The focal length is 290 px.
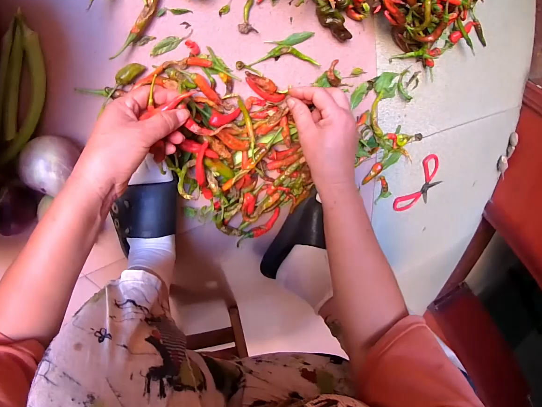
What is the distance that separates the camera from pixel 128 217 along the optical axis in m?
0.345

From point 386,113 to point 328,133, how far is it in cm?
23.1

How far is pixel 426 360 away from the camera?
0.211m

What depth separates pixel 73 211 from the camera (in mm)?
197

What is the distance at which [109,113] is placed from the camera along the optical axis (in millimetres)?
223

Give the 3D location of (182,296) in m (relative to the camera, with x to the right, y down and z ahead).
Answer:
(-0.223, 0.233, 0.674)

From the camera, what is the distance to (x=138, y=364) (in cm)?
15.3

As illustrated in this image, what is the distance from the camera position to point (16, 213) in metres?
0.268

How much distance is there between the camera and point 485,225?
1.025 meters

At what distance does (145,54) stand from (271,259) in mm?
419

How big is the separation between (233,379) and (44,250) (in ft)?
0.952

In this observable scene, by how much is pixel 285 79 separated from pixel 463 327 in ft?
6.459

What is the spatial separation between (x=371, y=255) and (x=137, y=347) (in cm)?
25.1

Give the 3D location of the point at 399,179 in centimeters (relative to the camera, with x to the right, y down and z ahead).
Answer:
(28.3, -5.7, 58.9)

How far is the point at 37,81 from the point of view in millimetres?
224

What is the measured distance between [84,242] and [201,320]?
529mm

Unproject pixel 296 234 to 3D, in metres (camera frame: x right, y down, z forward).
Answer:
(0.044, 0.054, 0.504)

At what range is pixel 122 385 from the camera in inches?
5.04
